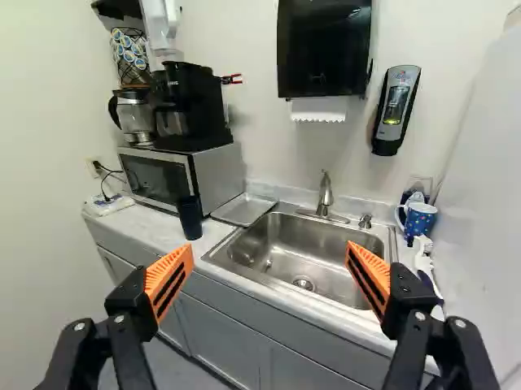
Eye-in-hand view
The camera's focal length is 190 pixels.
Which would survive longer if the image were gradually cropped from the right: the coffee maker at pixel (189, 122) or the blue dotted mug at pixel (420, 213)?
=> The coffee maker.
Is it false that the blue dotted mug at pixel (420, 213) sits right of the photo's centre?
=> No.
